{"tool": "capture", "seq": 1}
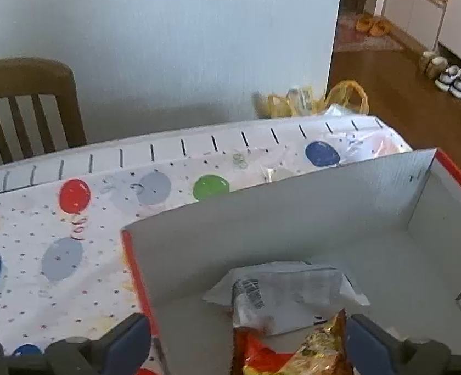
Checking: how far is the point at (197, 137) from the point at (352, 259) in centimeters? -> Estimated: 23.8 cm.
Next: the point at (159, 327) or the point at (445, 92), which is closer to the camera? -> The point at (159, 327) sits closer.
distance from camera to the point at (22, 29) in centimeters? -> The point at (22, 29) sits about 88.8 cm away.
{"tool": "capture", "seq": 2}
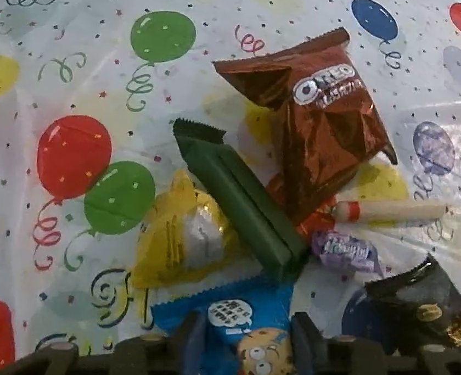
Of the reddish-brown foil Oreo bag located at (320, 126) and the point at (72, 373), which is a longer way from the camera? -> The reddish-brown foil Oreo bag located at (320, 126), I'd say.
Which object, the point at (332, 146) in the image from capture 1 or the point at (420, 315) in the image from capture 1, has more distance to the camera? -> The point at (332, 146) in the image from capture 1, it's more distant.
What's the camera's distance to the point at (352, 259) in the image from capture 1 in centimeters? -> Roughly 36.2 cm.
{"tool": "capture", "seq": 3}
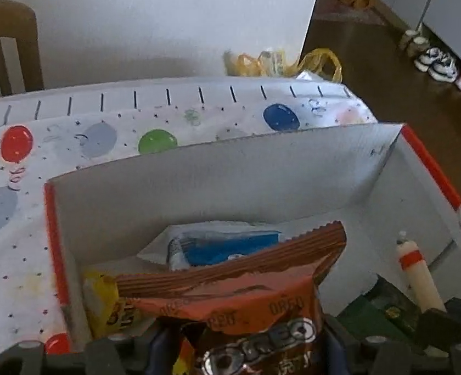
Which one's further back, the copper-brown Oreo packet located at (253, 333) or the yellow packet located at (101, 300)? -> the yellow packet
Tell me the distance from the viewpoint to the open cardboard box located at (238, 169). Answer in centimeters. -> Depth: 28.5 cm.
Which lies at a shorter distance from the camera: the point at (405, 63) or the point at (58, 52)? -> Closer: the point at (58, 52)
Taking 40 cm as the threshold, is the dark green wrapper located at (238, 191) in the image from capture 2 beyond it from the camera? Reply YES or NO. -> NO
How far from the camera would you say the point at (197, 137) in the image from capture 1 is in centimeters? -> 49.5 cm from the camera.
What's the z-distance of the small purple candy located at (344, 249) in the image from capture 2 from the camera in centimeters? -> Somewhere near 19.7 cm.
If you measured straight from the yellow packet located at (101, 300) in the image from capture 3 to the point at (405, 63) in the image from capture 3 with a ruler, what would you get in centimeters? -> 222.0 cm or so.
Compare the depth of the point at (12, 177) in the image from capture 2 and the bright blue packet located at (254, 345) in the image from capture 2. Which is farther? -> That would be the point at (12, 177) in the image from capture 2.
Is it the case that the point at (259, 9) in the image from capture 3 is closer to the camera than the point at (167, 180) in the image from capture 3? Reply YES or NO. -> NO
